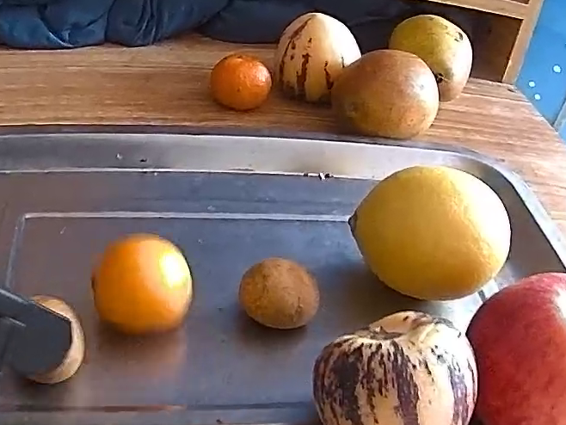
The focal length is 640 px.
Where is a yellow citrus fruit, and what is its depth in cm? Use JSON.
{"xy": [141, 280], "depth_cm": 21.7}
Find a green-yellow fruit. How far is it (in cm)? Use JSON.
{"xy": [433, 230], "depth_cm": 22.8}
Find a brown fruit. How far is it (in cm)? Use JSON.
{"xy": [384, 95], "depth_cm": 30.7}
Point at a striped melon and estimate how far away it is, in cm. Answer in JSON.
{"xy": [394, 390], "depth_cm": 17.2}
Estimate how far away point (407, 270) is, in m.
0.237
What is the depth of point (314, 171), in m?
0.311
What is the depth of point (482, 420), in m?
0.203
